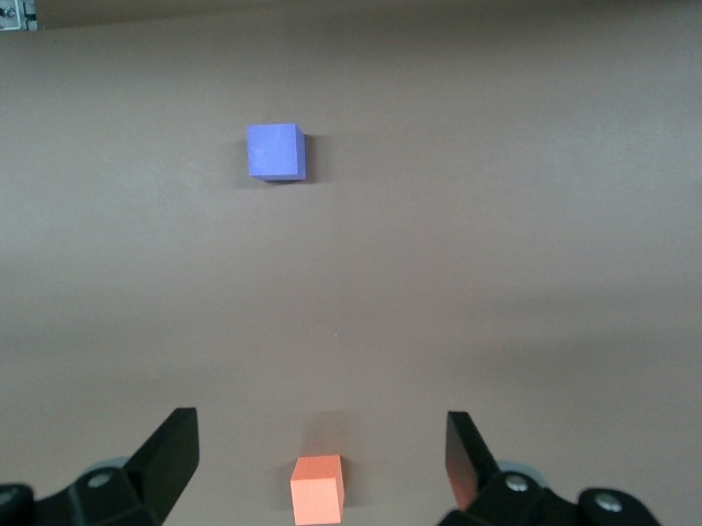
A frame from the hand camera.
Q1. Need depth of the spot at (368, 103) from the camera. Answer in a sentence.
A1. The camera sees the spot at (368, 103) at a depth of 55.3cm.

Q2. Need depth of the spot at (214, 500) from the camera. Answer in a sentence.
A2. The camera sees the spot at (214, 500) at a depth of 62.1cm.

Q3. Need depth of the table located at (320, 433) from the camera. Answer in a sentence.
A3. The camera sees the table located at (320, 433) at a depth of 60.2cm.

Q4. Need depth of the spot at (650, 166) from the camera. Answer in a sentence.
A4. The camera sees the spot at (650, 166) at a depth of 54.3cm.

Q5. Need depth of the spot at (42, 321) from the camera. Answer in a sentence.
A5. The camera sees the spot at (42, 321) at a depth of 60.4cm.

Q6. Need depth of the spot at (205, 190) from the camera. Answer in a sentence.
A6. The camera sees the spot at (205, 190) at a depth of 57.4cm.

